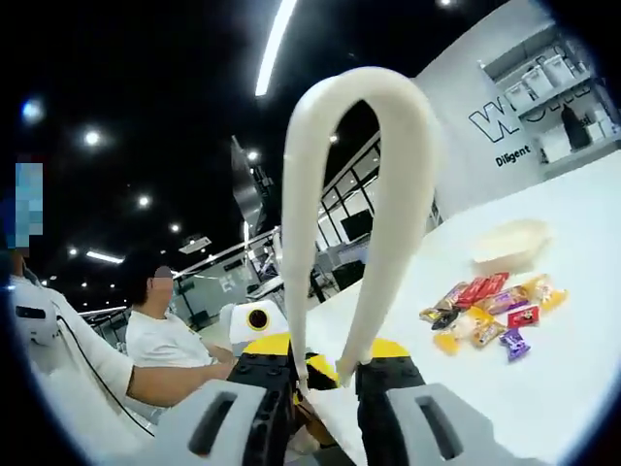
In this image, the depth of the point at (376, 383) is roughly 6 cm.
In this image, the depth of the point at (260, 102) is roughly 211 cm.
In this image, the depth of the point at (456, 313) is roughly 25 cm.
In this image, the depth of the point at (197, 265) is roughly 475 cm.
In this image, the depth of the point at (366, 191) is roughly 433 cm.
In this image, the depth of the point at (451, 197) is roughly 232 cm.
